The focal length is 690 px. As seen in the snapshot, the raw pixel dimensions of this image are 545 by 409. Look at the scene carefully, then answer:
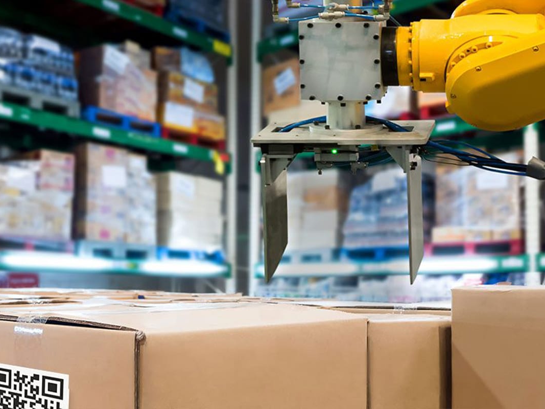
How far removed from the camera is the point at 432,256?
4.63m

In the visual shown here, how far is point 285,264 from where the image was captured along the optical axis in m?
5.35

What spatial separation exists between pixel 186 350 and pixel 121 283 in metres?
5.19

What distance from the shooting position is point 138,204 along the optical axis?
507 centimetres

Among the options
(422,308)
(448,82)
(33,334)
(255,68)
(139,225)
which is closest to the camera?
(33,334)

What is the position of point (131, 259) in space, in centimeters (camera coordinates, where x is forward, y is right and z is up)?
(494, -101, -40)

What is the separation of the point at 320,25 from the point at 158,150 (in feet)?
13.9

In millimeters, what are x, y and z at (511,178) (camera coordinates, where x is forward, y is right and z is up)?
(4311, 1480, 160)

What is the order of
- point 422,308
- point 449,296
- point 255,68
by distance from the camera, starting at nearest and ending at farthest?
point 422,308
point 449,296
point 255,68

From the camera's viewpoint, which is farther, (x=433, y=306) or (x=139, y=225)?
(x=139, y=225)

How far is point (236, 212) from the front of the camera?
6.93 meters

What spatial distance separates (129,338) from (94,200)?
4.10 metres

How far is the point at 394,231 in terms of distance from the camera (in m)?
4.78

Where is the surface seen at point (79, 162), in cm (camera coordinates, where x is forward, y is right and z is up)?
(484, -135, 30)

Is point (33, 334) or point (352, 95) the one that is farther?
point (352, 95)

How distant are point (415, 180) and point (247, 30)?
6647 millimetres

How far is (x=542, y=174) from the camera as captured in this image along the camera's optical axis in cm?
124

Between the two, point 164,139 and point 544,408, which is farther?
point 164,139

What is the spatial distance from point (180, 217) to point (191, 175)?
0.38 metres

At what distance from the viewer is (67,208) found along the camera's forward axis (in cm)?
458

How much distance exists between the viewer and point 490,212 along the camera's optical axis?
4403 mm

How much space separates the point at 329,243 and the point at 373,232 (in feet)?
1.22

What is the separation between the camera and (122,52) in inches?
200
